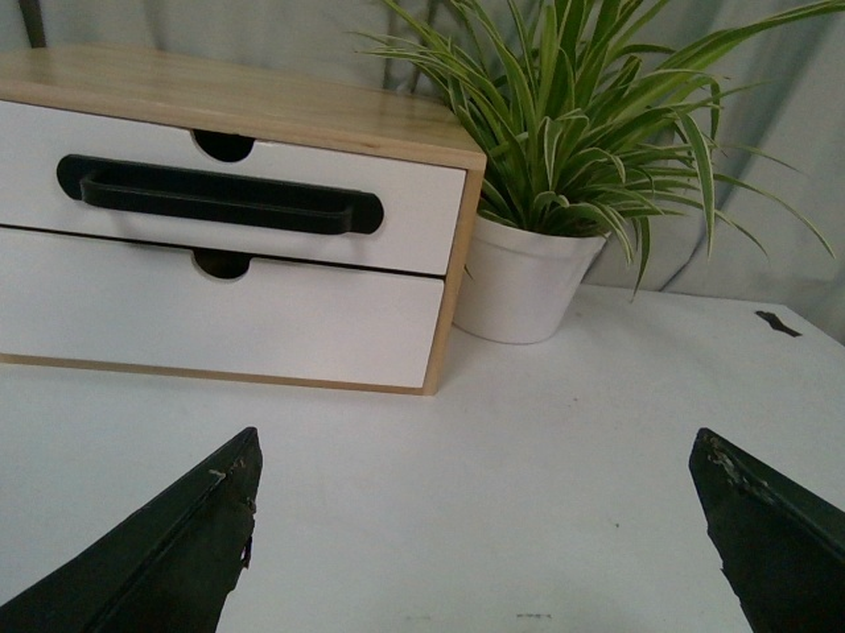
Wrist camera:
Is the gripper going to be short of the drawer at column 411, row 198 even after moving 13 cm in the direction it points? yes
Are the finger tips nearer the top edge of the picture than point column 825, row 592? Yes.
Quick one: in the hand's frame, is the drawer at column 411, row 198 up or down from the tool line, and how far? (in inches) The gripper should go 1.5 in down.
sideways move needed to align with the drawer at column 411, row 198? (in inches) Should be 0.7 in left.
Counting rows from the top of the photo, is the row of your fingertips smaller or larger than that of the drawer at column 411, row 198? The row number is larger for the fingertips.
